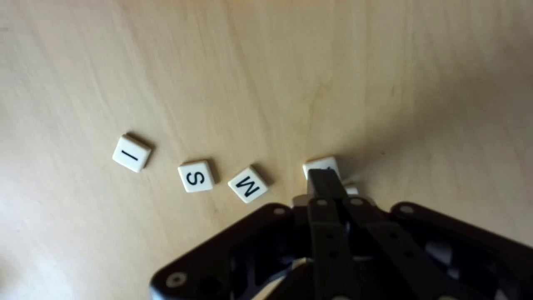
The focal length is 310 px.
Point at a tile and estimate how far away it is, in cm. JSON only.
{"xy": [195, 171], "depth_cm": 18.2}
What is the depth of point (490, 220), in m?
0.180
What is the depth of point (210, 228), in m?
0.204
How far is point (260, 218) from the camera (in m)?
0.116
